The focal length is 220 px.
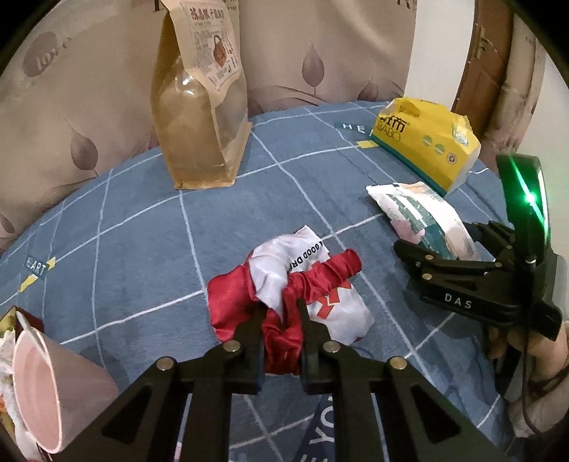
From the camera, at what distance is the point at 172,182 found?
24.9cm

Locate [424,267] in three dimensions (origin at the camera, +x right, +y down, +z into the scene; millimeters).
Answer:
(112, 18, 143)

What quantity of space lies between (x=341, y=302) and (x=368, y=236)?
97mm

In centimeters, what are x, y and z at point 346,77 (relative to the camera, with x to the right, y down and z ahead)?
(14.0, -35.4, 34.6)

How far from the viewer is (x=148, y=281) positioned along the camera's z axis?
173 mm

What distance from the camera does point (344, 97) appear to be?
0.392 meters

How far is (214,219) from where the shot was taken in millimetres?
213

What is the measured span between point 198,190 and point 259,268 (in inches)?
6.46

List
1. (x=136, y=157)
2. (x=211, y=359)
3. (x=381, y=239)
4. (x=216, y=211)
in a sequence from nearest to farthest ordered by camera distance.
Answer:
(x=211, y=359), (x=381, y=239), (x=216, y=211), (x=136, y=157)

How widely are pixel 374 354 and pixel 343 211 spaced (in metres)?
0.140

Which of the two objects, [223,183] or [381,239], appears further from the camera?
[223,183]

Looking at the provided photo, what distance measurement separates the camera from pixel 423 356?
0.130 m

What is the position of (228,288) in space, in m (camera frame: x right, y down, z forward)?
(-0.029, 0.024, 0.118)

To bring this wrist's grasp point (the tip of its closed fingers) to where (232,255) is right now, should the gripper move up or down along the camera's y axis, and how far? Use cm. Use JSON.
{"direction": "up", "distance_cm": 2.5}

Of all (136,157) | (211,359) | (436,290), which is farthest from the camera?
(136,157)

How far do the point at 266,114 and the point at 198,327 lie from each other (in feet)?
1.189

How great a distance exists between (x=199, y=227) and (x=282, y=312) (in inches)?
5.50

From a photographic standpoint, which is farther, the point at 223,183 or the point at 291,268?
the point at 223,183

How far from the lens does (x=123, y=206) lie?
229 mm

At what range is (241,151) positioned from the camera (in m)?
0.268

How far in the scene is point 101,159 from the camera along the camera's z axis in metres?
0.269

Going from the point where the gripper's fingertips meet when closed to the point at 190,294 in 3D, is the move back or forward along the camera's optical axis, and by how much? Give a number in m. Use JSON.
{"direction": "forward", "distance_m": 0.037}

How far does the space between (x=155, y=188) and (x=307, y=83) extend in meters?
0.340

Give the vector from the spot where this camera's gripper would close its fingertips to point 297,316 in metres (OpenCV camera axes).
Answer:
(0.008, -0.001, -0.032)

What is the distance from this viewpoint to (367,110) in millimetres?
366

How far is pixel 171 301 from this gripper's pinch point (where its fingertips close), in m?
0.099

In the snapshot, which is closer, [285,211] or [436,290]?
[436,290]
